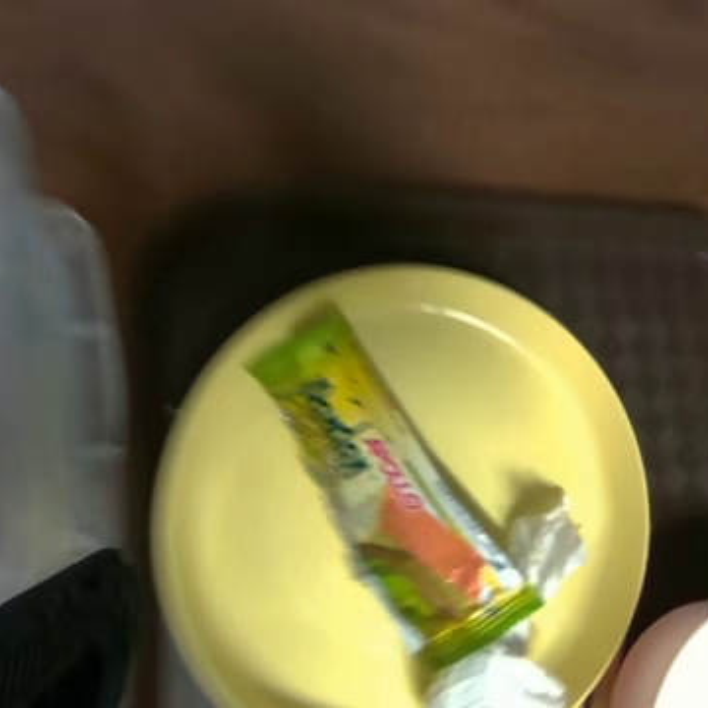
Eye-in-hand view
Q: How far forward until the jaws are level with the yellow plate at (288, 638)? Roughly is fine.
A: Approx. 9 cm.
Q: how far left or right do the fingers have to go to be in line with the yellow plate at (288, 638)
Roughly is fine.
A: Left: 5 cm.
